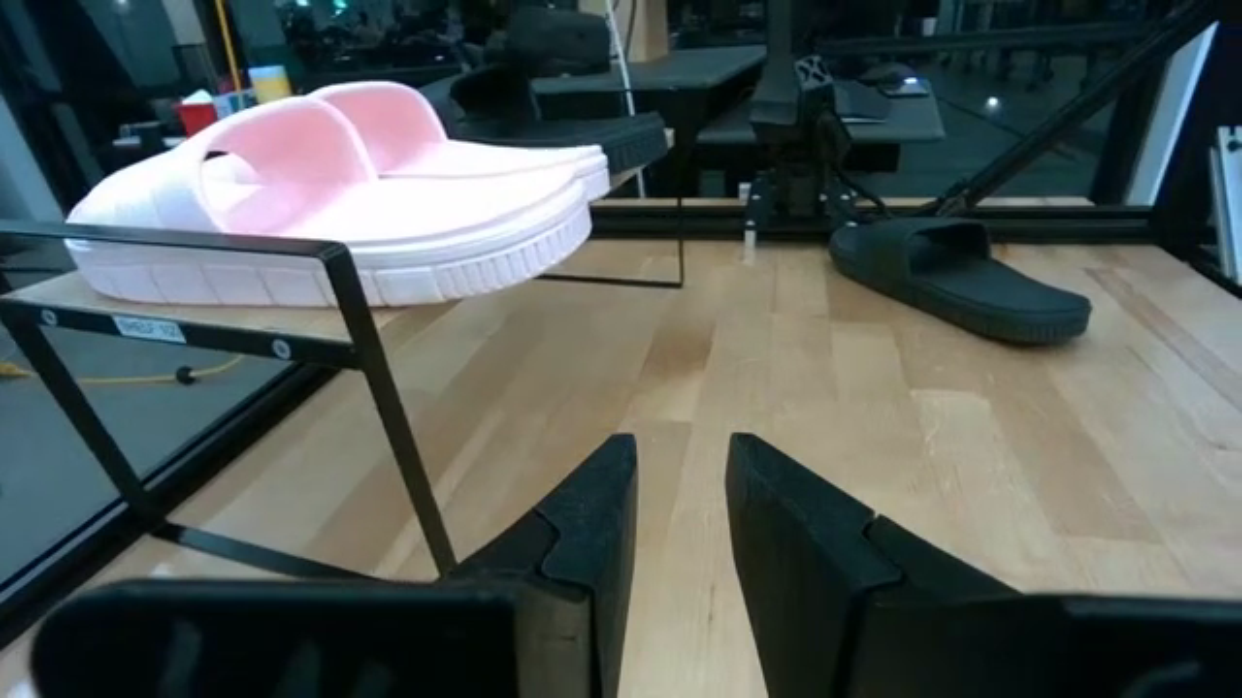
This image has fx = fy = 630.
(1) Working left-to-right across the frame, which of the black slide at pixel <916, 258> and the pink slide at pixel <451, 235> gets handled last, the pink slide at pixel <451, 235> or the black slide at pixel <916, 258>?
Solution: The black slide.
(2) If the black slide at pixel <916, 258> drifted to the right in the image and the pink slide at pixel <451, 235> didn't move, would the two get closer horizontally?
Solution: No.
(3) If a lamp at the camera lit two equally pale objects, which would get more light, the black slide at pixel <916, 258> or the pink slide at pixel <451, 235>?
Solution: The pink slide.
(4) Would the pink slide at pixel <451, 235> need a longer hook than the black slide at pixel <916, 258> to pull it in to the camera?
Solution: No.
